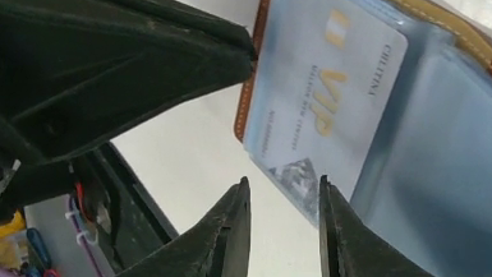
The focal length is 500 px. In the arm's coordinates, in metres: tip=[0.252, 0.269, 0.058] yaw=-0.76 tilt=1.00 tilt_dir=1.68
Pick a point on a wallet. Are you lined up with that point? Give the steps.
Wallet: at (376, 91)
Spot straight below the gripper: (361, 168)
Offset right in the image: about 0.006 m
Offset up in the image: about 0.028 m
Image right, in the arm's axes = (cos(yaw), sin(yaw)) = (cos(-0.76), sin(-0.76)) = (0.725, -0.689)
Image up, in the arm's axes = (-sin(yaw), cos(yaw)) = (0.689, 0.725)
Move = offset right * image right + offset up * image up = 0.006 * (0.725, -0.689) + 0.028 * (0.689, 0.725) = (0.024, 0.016) m
New position = tip + move = (0.252, 0.269) + (0.024, 0.016) = (0.276, 0.285) m
Length of the move = sqrt(0.024^2 + 0.016^2) = 0.029 m
Lined up (within 0.02 m)? 0.029 >= 0.02, so no
